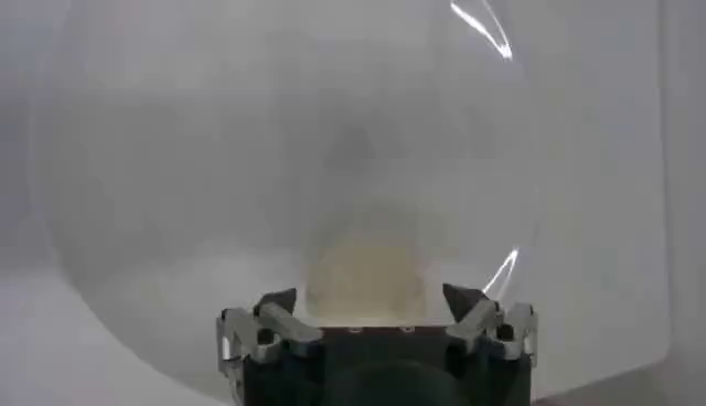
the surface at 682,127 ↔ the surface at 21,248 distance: 51.7 centimetres.
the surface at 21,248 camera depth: 19.5 centimetres.
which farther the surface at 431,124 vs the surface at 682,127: The surface at 682,127.
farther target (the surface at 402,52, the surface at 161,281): The surface at 402,52.
